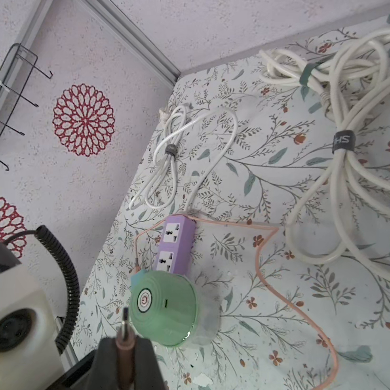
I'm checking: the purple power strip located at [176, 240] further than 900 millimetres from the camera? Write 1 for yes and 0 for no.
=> 0
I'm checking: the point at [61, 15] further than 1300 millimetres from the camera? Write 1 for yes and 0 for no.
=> 0
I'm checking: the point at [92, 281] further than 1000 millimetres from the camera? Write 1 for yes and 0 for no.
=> 0
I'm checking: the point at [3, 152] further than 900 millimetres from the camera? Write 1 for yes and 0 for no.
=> 0
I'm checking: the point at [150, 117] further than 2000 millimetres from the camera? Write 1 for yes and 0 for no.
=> 0
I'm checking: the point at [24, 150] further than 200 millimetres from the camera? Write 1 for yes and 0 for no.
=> 1
